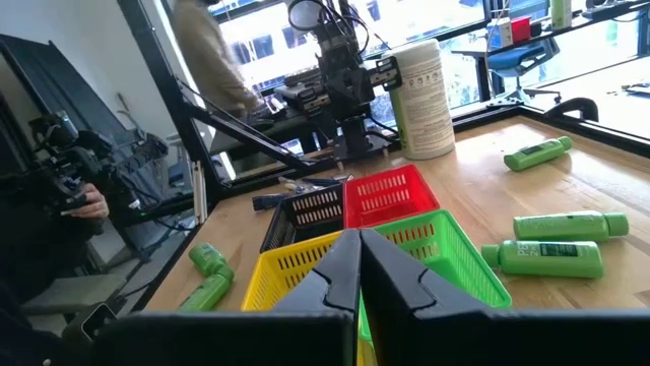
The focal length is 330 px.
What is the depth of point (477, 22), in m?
3.22
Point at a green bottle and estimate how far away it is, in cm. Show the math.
Position in the image: (542, 258)
Endpoints: (542, 242), (542, 275)
Apparent size = 275 − 242 = 33 px
Actual size ≈ 3.1 cm
Distance = focal length × actual size / apparent size = 330 × 3.1 / 33 = 31.0 cm
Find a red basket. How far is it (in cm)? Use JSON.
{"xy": [389, 196], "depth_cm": 51.8}
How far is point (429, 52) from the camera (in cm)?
58.4
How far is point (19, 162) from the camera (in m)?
2.19
